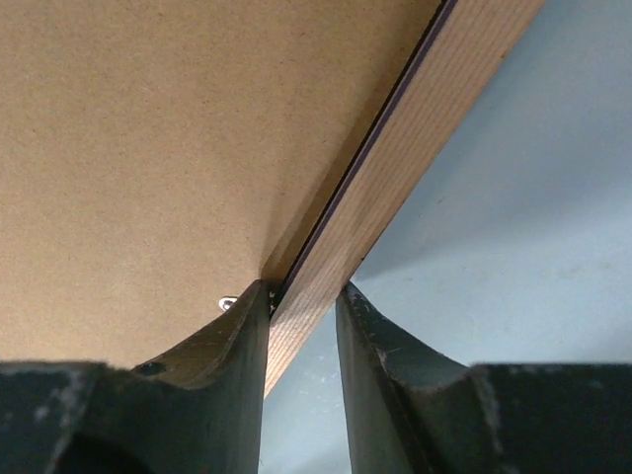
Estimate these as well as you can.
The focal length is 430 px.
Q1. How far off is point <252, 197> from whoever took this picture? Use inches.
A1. The camera is 5.5 inches from point <252, 197>.

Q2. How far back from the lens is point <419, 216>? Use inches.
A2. 5.3 inches.

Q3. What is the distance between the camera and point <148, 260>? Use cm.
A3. I'd say 16.2 centimetres.

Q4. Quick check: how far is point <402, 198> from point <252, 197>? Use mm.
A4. Around 49 millimetres, point to point.

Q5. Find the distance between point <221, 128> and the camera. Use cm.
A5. Somewhere near 12.6 centimetres.

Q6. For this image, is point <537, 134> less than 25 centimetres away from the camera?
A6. yes

